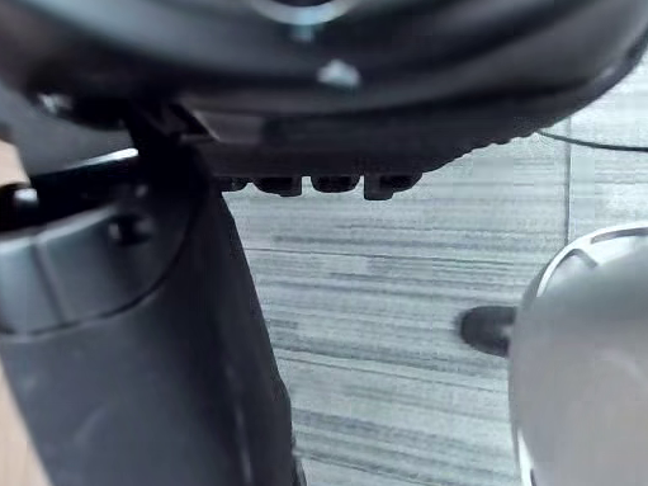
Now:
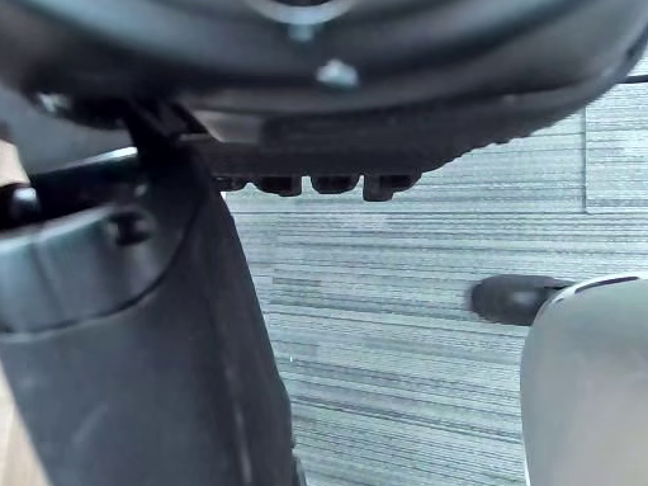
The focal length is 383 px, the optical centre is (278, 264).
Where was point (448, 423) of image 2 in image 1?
[425, 477]
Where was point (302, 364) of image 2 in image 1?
hidden
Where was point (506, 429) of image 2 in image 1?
[484, 485]
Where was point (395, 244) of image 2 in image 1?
[374, 288]
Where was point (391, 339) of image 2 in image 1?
[369, 387]
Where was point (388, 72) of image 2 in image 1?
on the gripper
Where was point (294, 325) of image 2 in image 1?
hidden
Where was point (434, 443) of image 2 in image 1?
out of view
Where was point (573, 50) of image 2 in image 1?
on the gripper
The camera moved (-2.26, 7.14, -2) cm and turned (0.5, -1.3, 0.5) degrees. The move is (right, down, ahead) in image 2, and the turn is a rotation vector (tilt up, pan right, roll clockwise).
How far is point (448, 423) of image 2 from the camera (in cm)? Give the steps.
In image 1: (425, 477)
Lens distortion: small
With the camera's turn undone = (425, 477) rotated by (-0.5, 1.3, -0.5) degrees = (438, 482)
Disparity in y = 482 - 423 = 59 px
Pixels from centre = 482 - 264 = 218 px
Depth = (focal length × move down - pixels from centre × move ahead) / disparity = (383 × 7.14 - 218 × (-2)) / 59 = (2734.62 - (-436)) / 59 = 3170.62 / 59 = 53.7 cm
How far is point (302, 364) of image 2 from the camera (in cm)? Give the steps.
In image 1: hidden, so can't triangulate
Estimated depth ≈ 62.8 cm
